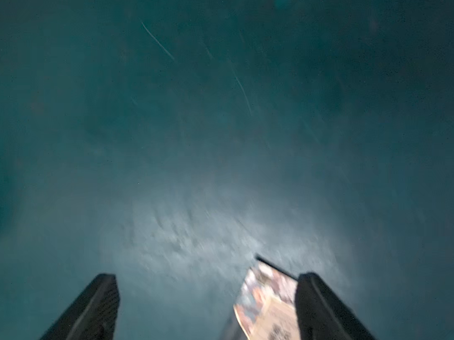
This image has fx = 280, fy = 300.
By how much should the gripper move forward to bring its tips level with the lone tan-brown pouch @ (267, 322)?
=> Roughly 78 mm.
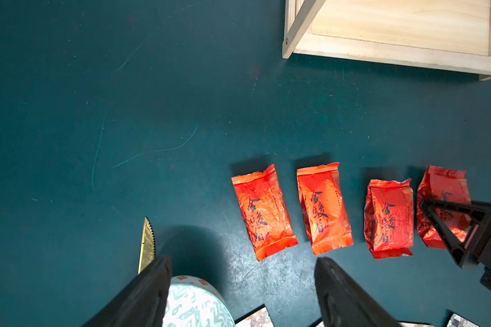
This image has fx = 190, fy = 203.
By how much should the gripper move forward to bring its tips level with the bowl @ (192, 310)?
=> Roughly 64 mm.
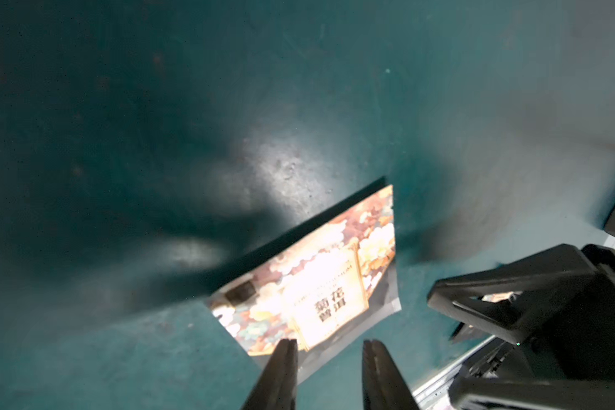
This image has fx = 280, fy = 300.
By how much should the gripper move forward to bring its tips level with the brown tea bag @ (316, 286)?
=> Roughly 32 mm.
